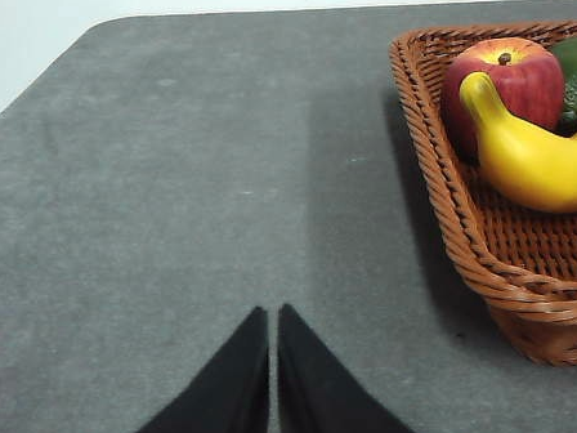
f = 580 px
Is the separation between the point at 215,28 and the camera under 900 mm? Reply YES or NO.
YES.
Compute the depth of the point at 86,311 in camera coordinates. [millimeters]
291 mm.
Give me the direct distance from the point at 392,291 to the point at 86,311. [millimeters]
151 mm.
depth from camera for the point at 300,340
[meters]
0.105 m.
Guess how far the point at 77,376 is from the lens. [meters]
0.258 m.
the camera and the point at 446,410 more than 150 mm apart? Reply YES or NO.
YES.
